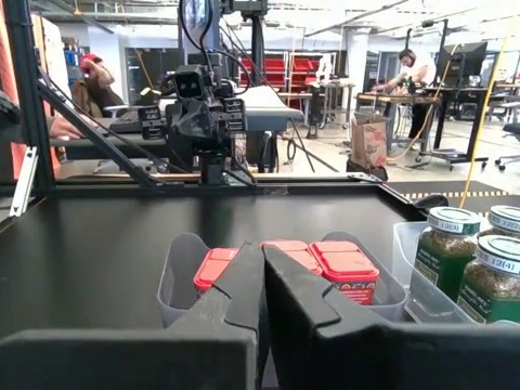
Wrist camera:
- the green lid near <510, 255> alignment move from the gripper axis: 23.5 centimeters to the right / 9.7 centimeters down.
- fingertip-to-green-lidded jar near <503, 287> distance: 30.2 centimeters.
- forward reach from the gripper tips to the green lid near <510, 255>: 17.0 centimeters.
